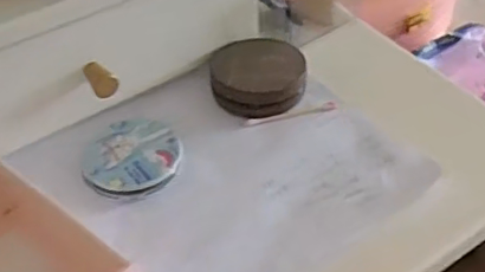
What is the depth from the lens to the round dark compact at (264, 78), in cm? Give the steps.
Edges: (209, 76), (307, 76)
Physical span across the view ≈ 7.7 cm
Span in the image = 307 − 209 = 98 px
Focal length ≈ 710 px
Distance from the camera = focal length × physical span / span in the image = 710 × 7.7 / 98 = 55.8 cm
